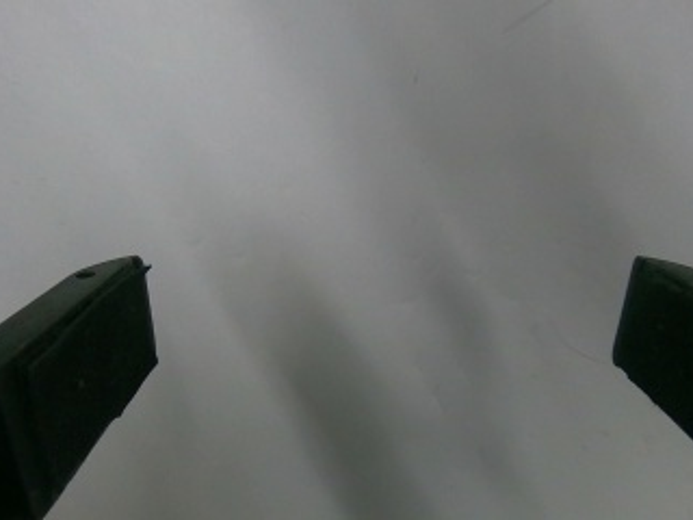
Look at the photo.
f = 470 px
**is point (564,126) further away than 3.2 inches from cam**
yep

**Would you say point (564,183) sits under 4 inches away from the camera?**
nope

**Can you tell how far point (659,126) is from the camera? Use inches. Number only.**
5.1

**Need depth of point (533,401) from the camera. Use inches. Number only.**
5.4

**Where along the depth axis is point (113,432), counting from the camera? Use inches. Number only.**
5.4

